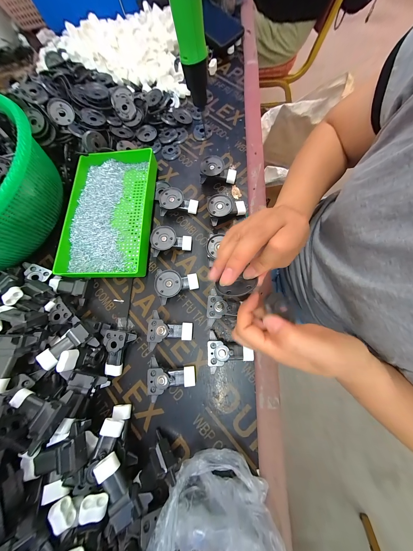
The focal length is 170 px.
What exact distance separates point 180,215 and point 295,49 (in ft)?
3.593

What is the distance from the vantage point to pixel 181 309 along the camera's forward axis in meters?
0.288

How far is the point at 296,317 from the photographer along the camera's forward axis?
0.362m

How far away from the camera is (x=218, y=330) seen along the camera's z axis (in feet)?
0.902

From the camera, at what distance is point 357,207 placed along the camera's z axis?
19.8 centimetres

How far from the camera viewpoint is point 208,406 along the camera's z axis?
250 mm

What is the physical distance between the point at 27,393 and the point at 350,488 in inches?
53.45

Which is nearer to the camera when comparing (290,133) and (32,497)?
(32,497)

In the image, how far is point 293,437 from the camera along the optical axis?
98.6 cm

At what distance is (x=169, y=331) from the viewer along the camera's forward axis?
0.859 feet

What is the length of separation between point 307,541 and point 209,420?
1089 millimetres

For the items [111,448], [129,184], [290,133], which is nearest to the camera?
[111,448]

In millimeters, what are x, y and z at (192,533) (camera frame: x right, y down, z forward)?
(-14, 260, 176)

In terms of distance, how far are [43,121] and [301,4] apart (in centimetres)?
105.0

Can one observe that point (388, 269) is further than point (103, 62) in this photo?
No

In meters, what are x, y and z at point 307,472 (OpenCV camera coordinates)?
(0.505, 0.987, 0.877)

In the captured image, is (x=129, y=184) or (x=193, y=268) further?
(x=129, y=184)

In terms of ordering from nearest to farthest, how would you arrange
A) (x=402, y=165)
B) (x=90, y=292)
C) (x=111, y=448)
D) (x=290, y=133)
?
(x=402, y=165), (x=111, y=448), (x=90, y=292), (x=290, y=133)

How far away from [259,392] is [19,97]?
2.101 ft

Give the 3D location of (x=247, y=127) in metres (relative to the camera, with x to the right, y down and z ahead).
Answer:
(0.084, -0.307, 0.362)

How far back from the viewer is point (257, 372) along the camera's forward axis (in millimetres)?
252

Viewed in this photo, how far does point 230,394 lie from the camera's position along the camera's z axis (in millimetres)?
250

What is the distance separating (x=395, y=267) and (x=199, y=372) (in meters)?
0.268
